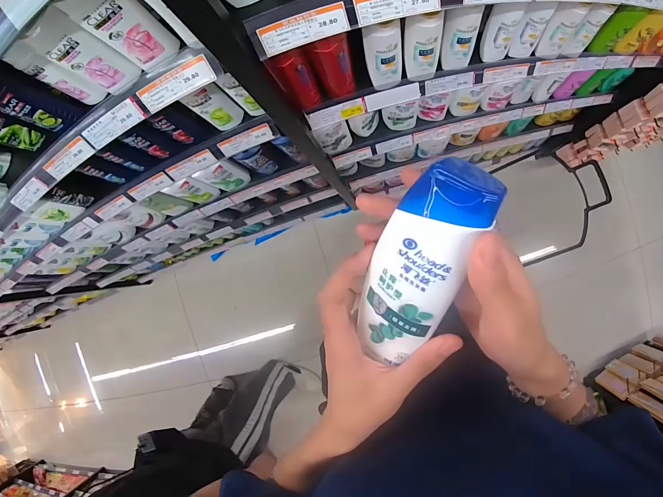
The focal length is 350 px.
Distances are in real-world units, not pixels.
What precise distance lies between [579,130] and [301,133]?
3.351 feet

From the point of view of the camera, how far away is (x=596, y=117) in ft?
2.725

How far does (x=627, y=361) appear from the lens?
1110mm

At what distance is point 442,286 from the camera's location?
0.630 feet

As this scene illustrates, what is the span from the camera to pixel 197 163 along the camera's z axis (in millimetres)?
583

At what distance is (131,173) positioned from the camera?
0.550 m

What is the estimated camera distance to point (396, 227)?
0.651 ft

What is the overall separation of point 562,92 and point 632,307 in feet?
4.499

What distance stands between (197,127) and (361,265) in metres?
0.428

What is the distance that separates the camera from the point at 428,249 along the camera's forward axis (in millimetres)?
186

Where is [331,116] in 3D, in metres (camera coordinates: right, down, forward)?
(-0.003, -0.225, 0.571)

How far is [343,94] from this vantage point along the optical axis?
535 millimetres

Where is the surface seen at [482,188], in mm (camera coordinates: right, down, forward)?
(76, -31, 165)

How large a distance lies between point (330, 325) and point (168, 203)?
70.5 cm

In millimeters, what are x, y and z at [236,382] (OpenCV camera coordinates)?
(-486, 657, 1616)

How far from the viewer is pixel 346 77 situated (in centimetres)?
49.1
